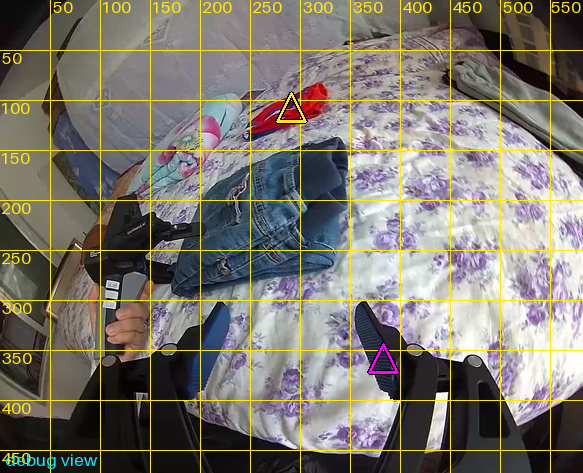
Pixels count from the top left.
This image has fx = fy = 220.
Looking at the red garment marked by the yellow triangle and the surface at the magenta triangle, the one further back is the red garment marked by the yellow triangle.
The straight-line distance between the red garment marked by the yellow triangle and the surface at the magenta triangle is sixty-three centimetres.
